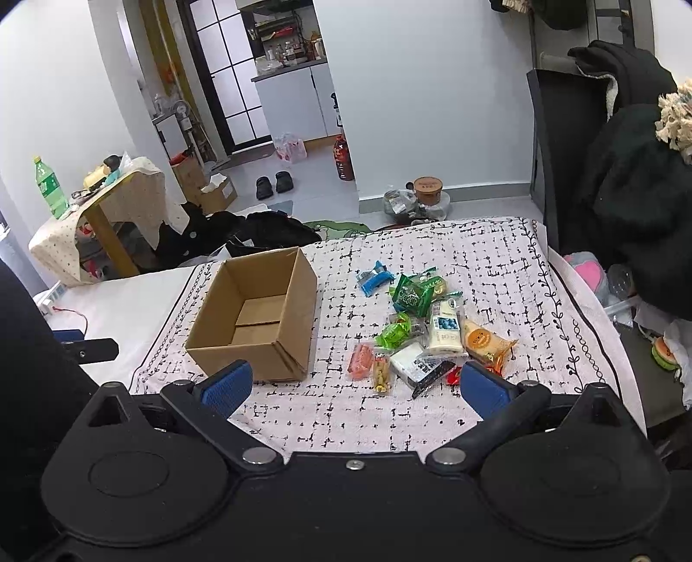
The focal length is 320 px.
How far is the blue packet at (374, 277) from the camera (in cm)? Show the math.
Actual size ≈ 5.3 cm
Edge pixels: (360, 287), (386, 270)
Size in the image = √((386 - 360)² + (287 - 270)²) = 31 px
Depth = focal length × actual size / size in the image = 320 × 5.3 / 31 = 54.7 cm
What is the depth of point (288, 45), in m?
2.131
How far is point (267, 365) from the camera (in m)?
0.414
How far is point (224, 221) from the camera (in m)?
1.633
